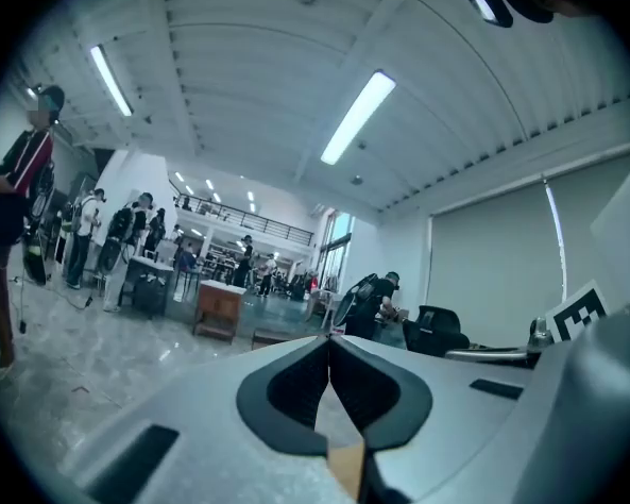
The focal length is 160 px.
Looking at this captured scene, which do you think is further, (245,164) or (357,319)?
(245,164)

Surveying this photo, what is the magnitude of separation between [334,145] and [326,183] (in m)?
1.222

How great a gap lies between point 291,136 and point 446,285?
290.5 centimetres

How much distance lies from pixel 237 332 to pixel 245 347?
394mm

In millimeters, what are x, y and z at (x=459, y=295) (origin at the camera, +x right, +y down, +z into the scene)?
(1841, 542, 1584)

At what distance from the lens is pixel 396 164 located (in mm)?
1943

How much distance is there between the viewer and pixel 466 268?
5.167ft

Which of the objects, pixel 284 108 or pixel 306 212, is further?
pixel 306 212

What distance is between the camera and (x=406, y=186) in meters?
2.318

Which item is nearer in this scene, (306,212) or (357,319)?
(357,319)

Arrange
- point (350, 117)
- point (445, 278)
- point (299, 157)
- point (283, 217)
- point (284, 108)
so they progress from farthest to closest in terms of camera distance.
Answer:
point (283, 217)
point (299, 157)
point (445, 278)
point (284, 108)
point (350, 117)

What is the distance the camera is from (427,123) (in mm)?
1220

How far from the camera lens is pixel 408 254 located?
7.950 ft

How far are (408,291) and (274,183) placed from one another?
2858 mm

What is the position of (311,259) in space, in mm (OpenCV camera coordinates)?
(-110, 277, 5540)

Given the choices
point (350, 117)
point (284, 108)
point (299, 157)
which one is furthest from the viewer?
point (299, 157)

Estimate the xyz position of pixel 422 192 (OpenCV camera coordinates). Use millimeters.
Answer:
(1771, -996, 2289)

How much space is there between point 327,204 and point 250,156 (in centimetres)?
161.8

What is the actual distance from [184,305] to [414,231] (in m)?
3.890

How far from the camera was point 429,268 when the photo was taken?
83.87 inches

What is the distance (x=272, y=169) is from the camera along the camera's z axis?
2.644 m

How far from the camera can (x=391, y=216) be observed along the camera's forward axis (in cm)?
298.8

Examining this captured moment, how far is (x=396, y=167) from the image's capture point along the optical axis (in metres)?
1.998
